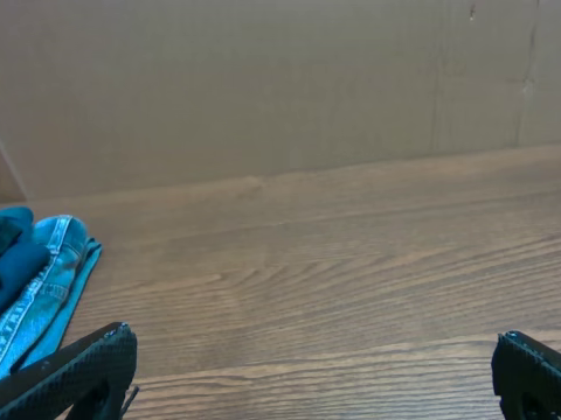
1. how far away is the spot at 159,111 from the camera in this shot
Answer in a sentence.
The z-distance from the camera to the spot at 159,111 is 23.2 in.
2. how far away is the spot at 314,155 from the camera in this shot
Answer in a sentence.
The z-distance from the camera to the spot at 314,155 is 24.3 in.
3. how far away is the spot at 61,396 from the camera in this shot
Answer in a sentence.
The z-distance from the camera to the spot at 61,396 is 2.9 in.
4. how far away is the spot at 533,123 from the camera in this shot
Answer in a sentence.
The z-distance from the camera to the spot at 533,123 is 23.2 in.
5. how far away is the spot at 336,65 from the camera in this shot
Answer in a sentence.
The z-distance from the camera to the spot at 336,65 is 21.8 in.
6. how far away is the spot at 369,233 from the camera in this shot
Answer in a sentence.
The z-distance from the camera to the spot at 369,233 is 17.3 in.
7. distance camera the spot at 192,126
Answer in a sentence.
Seen from the camera, the spot at 192,126 lies at a depth of 23.6 in.
